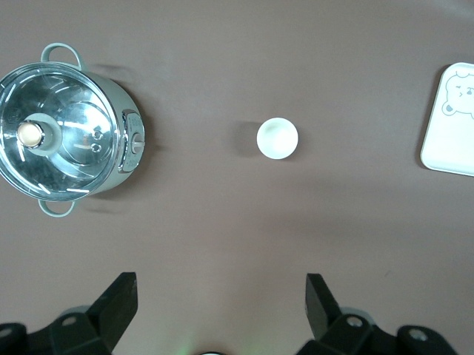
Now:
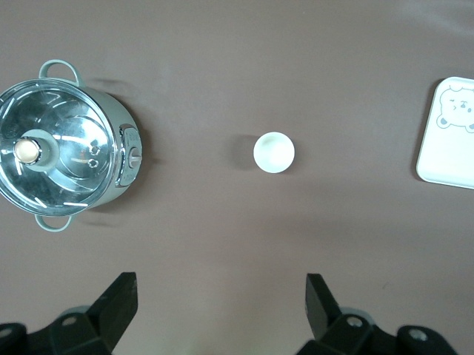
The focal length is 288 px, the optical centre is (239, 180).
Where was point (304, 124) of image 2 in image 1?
[307, 111]
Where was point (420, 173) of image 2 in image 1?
[424, 161]
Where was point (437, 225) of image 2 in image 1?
[440, 214]
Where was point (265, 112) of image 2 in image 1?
[268, 98]
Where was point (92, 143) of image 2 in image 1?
[94, 129]
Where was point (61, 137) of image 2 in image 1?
[63, 122]
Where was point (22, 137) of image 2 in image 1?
[25, 120]
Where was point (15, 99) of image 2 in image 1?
[18, 83]
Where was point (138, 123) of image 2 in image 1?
[140, 109]
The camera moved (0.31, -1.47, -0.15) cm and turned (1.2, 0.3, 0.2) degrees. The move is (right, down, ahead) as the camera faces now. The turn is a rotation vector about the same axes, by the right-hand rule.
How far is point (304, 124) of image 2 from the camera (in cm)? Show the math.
Same point in image 1: (307, 111)
Lens distortion: small
With the camera's turn undone = (307, 111) rotated by (-1.2, -0.3, -0.2) degrees = (305, 117)
Parallax in y = 117 - 124 = -7 px, too small to triangulate
Depth by eye ≈ 61.5 cm
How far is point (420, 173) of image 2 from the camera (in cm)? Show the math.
Same point in image 1: (424, 161)
Lens distortion: small
With the camera's turn undone = (424, 161) rotated by (-1.2, -0.3, -0.2) degrees = (422, 166)
Parallax in y = 166 - 173 = -7 px, too small to triangulate
Depth by eye ≈ 61.0 cm
